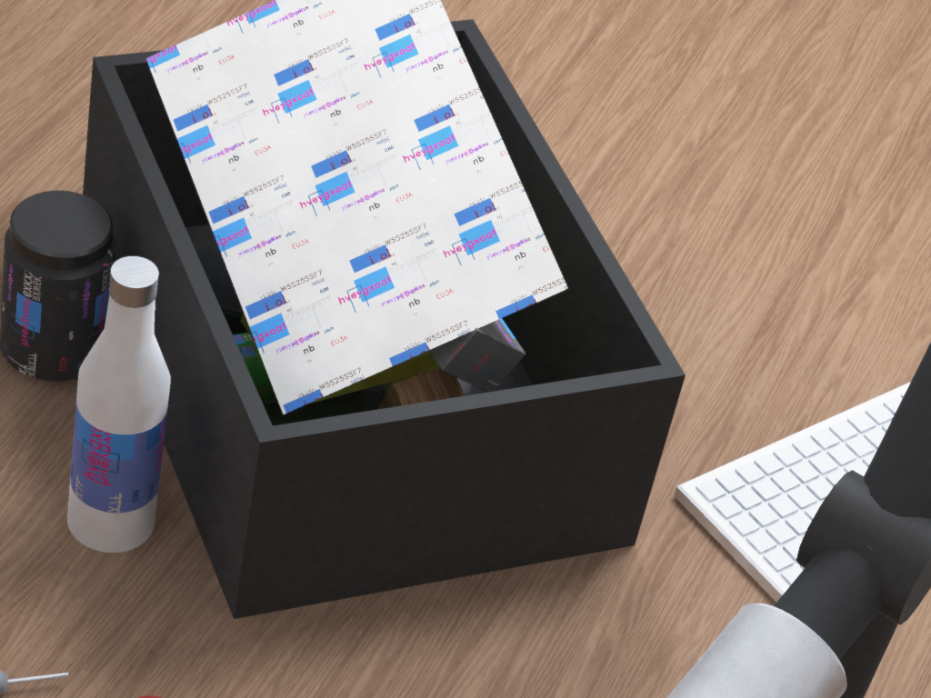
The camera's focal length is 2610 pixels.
Query: How far is the bottle located at (120, 418) from me, looking through this camera? Report lengths in m.
Result: 1.69 metres
Query: For this image, determine the depth of the jar located at (55, 283). Report lengths in m.
Result: 1.82 metres
Query: How far is the surface at (791, 106) beyond the surface at (667, 417) as seen from the camera? Report lengths in m.
Result: 0.50 metres
Query: When you look at this picture and think about how far things are from the camera, which would you say is nearer, the surface at (228, 161) or the surface at (878, 212)?
Result: the surface at (228, 161)
Query: camera to the surface at (35, 58) distance pls
Report lengths in m.
Result: 2.16 metres
Query: Depth of the surface at (276, 326) from the viewer? Report lengths in m.
Result: 1.78 metres
Query: what is distance of the surface at (226, 141) to the camera
Report lengths in m.
Result: 1.84 metres
